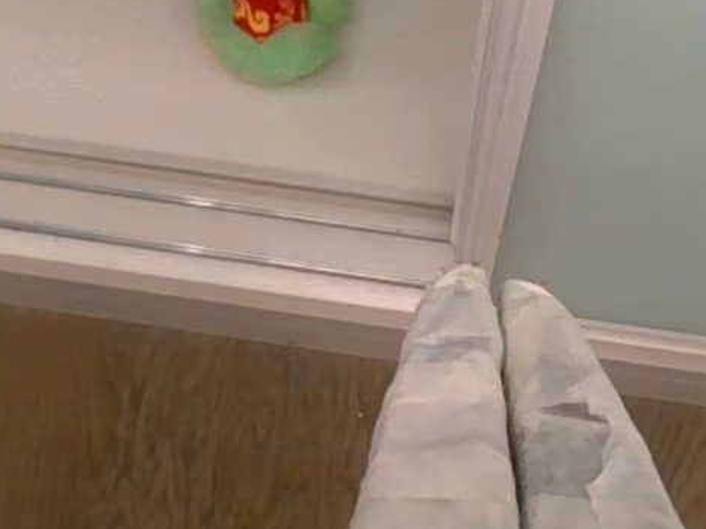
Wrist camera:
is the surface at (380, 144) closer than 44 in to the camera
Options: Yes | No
Yes
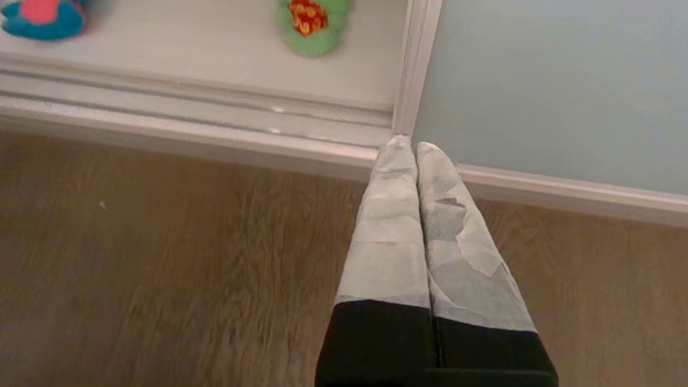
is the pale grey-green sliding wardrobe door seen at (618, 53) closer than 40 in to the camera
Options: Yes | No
Yes
